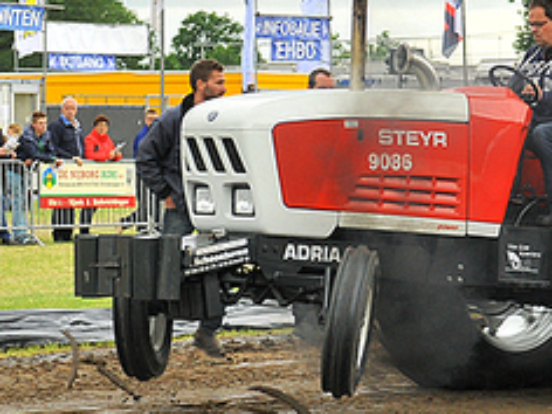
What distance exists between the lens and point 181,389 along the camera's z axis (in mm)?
7960

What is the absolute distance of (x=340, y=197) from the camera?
669 centimetres

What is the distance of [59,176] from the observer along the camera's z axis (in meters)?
19.7

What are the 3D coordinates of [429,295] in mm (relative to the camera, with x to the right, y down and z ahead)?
(750, 435, 7389)

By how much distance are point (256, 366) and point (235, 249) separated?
238cm

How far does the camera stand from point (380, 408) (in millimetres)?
7183

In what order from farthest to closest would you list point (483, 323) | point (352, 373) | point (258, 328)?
point (258, 328), point (483, 323), point (352, 373)

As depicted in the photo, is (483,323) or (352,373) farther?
(483,323)

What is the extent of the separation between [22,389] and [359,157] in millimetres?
2452

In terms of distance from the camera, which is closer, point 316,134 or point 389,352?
point 316,134

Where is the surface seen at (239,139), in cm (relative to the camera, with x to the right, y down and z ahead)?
(-16, -30, 674)

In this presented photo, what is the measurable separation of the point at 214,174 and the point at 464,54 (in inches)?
57.5

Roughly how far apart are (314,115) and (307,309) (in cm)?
109

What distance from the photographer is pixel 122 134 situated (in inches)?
1853

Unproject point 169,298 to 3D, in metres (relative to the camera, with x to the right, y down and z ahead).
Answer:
(-0.46, 0.40, 6.58)

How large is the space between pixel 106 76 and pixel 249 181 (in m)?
45.2

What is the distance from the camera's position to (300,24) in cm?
2475

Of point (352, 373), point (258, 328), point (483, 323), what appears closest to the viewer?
point (352, 373)

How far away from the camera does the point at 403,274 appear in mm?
6760

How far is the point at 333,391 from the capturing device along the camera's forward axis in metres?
6.34

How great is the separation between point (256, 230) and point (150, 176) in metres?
2.44

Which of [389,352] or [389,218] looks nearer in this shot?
[389,218]

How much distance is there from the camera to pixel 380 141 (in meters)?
6.73
